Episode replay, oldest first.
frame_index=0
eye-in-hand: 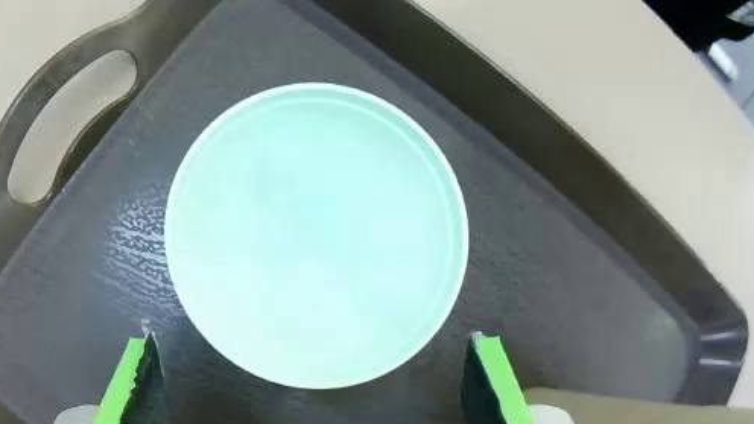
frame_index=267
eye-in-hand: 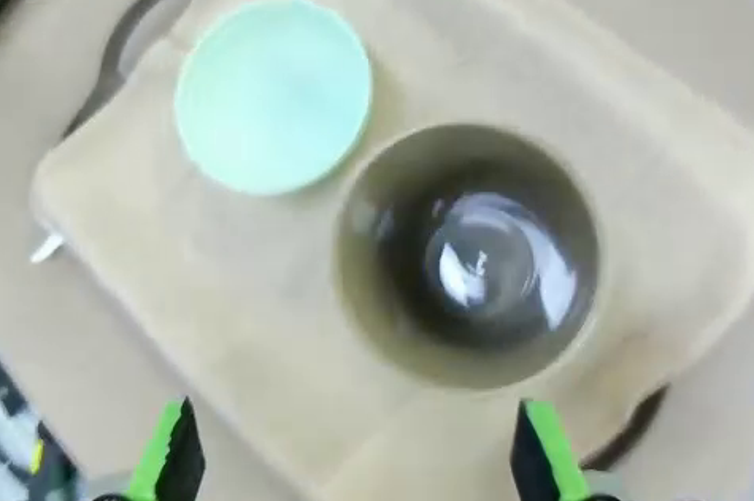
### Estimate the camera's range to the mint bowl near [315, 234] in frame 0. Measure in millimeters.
205 millimeters.

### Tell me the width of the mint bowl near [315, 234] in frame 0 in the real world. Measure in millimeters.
112 millimeters.

